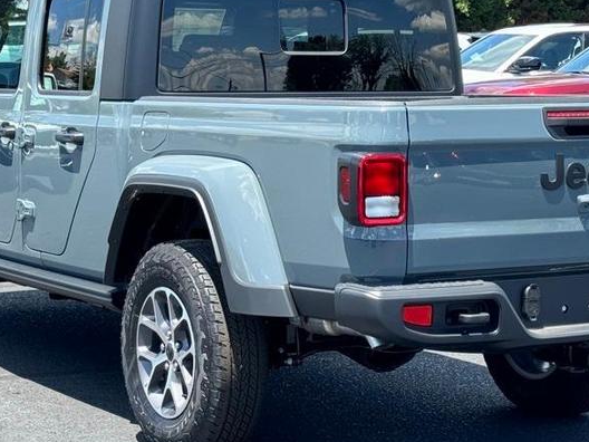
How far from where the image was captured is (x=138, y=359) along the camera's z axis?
612 centimetres

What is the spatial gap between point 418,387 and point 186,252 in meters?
1.96

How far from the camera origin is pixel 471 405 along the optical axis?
7.05 metres

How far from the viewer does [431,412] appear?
6881 mm

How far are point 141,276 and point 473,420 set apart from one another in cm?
171

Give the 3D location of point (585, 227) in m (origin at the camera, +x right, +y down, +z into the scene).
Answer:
(1.05, 0.02, 5.55)

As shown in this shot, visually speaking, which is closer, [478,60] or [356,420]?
[356,420]

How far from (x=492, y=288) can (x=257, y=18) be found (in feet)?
6.88

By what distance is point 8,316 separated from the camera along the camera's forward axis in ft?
29.7

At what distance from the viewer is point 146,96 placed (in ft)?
21.1

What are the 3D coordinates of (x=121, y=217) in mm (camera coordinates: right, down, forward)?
(-702, -16, 6227)

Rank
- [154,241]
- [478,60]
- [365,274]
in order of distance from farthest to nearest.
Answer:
[478,60], [154,241], [365,274]

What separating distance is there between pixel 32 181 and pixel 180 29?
1061mm

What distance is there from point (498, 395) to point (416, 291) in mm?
2305

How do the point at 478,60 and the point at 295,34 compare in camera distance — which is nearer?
the point at 295,34

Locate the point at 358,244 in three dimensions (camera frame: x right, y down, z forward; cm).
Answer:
(22, 8, 517)

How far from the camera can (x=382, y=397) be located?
7159 millimetres

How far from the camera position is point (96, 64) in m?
6.66

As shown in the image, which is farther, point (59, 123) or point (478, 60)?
point (478, 60)

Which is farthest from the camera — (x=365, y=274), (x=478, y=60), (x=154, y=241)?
(x=478, y=60)

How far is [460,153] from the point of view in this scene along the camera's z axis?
5.24 metres

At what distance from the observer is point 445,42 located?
287 inches

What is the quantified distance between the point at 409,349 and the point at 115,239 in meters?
1.38
